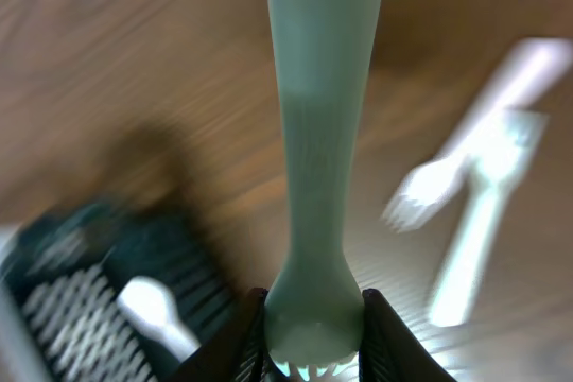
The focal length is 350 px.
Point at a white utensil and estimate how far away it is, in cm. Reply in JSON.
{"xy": [145, 300], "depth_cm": 30.4}
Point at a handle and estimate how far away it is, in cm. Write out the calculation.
Location: (458, 280)
Edges: (444, 325), (490, 186)
Size in pixels = sqrt((490 - 444)**2 + (325 - 186)**2) = 146 px
Actual size ~ 10.9 cm
Distance from the camera = focal length * actual size / size in pixels = 350 * 10.9 / 146 = 26.1 cm
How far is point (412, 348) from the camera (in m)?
0.064
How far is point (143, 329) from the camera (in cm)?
30.3
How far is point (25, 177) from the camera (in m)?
0.346
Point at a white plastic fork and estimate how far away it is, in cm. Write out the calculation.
Location: (541, 57)
Edges: (389, 225), (559, 38)
Size in pixels = sqrt((559 - 389)**2 + (225 - 38)**2) = 253 px
Actual size ~ 17.0 cm
Distance from the camera = focal length * actual size / size in pixels = 350 * 17.0 / 253 = 23.5 cm
